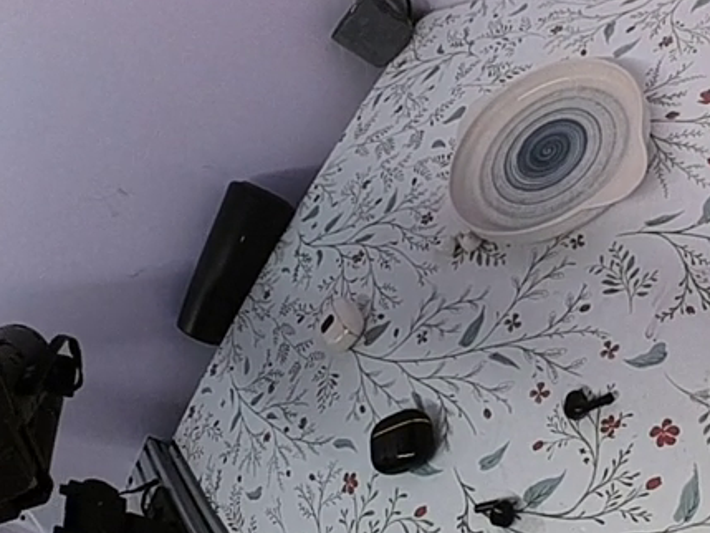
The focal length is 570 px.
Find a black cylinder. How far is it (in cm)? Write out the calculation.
Pixel: (250, 224)
Edge pixels: (192, 337), (265, 190)
Apparent size = √((265 − 192)² + (337 − 190)²) = 164 px
Physical size ≈ 21.3 cm
Depth = focal length × physical size ÷ apparent size = 570 × 21.3 ÷ 164 = 74.0 cm
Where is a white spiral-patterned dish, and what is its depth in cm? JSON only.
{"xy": [553, 149], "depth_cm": 43.1}
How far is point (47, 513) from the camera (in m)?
0.46
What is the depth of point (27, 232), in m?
0.59
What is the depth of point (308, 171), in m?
0.80
